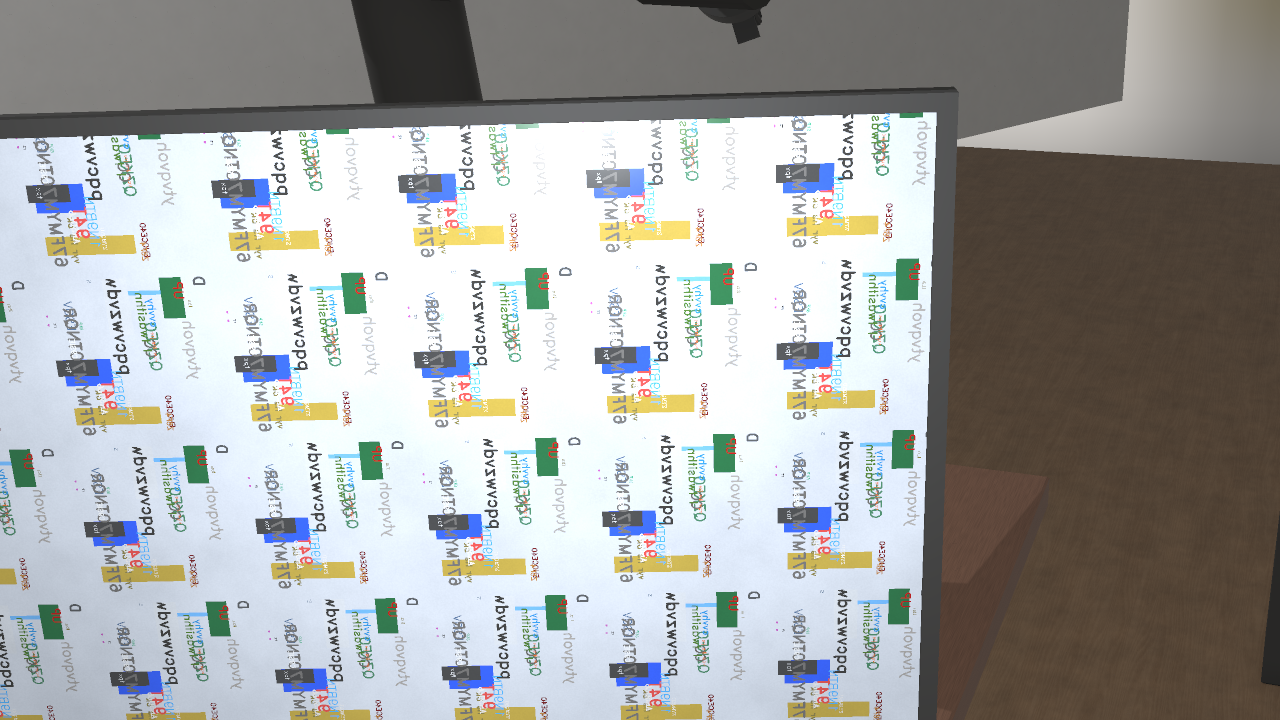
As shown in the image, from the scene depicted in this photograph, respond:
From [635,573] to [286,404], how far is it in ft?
0.583

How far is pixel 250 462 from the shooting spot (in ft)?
2.434

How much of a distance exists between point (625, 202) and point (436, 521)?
6.92 inches

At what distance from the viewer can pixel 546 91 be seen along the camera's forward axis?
15.367ft

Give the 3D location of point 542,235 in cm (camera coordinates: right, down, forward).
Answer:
(-4.2, -5.4, 70.0)

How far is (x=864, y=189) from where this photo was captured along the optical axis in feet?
2.263

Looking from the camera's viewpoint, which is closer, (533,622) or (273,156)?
(273,156)

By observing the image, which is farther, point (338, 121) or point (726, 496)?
point (726, 496)

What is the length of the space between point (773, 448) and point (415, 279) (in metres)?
0.176

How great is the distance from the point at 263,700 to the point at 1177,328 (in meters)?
3.458

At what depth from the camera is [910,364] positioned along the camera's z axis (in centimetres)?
71.7

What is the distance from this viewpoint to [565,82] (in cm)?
471.5

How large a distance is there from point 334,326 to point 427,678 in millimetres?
182

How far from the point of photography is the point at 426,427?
73.4cm

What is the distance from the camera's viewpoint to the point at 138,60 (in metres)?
3.947

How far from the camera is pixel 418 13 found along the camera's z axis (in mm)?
1173

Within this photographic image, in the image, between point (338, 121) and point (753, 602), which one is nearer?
point (338, 121)

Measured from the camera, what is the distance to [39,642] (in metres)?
0.778

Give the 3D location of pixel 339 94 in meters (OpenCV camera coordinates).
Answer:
(-0.793, -0.700, 4.293)

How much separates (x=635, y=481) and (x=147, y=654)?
0.252 m

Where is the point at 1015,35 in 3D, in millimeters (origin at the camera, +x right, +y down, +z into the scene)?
(1345, -1162, 5830)
